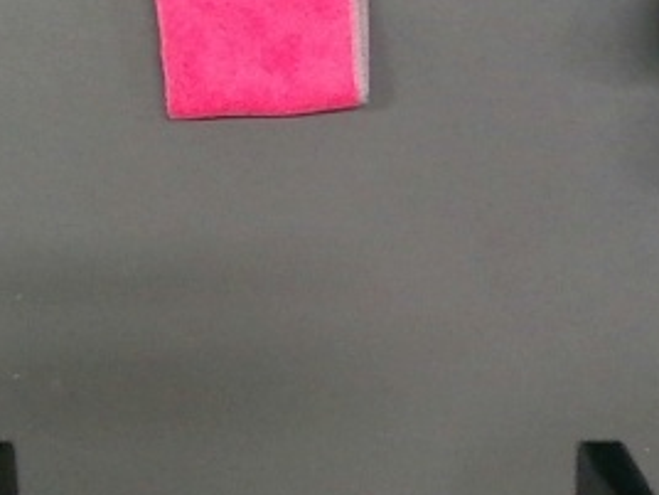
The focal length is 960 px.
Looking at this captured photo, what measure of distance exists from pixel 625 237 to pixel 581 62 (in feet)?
0.366

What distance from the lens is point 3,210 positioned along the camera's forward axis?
0.601 meters

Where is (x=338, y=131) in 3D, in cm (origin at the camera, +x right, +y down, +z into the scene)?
(0.5, -7.1, 57.8)

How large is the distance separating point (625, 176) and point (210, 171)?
0.835 ft

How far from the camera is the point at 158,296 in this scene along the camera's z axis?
610 mm

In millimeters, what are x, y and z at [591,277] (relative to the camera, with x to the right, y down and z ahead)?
(162, 17, 593)

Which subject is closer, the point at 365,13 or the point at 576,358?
the point at 365,13

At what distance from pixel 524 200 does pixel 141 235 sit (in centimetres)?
23.9

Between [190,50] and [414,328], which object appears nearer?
[190,50]

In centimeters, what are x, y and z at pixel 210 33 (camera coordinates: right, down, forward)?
(-7.0, -12.6, 55.1)

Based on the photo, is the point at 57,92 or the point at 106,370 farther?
the point at 106,370

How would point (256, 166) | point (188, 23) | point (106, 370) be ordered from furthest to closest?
point (106, 370)
point (256, 166)
point (188, 23)

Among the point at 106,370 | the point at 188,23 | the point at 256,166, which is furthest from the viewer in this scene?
the point at 106,370

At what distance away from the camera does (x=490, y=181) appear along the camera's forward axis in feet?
1.907

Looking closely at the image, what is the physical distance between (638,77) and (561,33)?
53mm

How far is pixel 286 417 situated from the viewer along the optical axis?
62.6 centimetres

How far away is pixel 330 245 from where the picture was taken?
1.956 ft

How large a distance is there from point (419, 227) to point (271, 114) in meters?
0.115

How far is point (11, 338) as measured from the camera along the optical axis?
24.48 inches

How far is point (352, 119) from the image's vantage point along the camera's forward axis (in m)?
0.576

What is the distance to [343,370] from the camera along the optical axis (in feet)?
2.022

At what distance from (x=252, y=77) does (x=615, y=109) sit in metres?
0.220

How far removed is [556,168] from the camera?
1.895 ft
